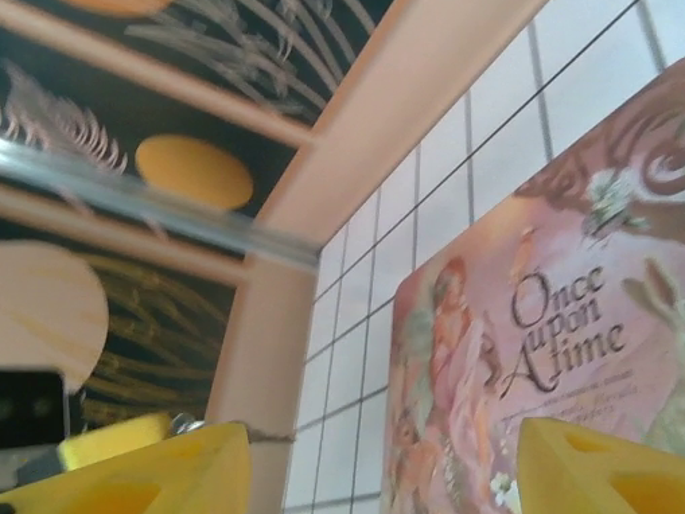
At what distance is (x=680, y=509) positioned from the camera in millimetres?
67

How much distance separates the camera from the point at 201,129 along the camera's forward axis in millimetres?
737

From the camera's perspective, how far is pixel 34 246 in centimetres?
77.9

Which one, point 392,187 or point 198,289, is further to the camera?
point 198,289

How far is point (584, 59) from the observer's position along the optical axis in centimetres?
39.8

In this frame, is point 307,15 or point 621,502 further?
point 307,15

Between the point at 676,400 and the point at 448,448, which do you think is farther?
the point at 448,448

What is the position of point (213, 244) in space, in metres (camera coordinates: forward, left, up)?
(0.901, 0.215, 0.022)

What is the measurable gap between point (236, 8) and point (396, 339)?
413 millimetres

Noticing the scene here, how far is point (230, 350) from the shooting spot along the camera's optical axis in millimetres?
834

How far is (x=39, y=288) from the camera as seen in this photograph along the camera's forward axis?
75.9 centimetres

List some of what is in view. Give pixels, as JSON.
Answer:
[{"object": "small silvery key", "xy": [183, 425]}]

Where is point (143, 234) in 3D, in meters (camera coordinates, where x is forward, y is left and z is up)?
(0.856, 0.314, 0.035)

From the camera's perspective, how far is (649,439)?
172 mm

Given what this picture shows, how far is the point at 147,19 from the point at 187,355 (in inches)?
18.15

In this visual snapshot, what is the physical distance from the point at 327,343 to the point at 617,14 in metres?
0.505

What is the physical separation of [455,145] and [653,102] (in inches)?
13.65

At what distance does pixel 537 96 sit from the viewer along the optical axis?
443mm
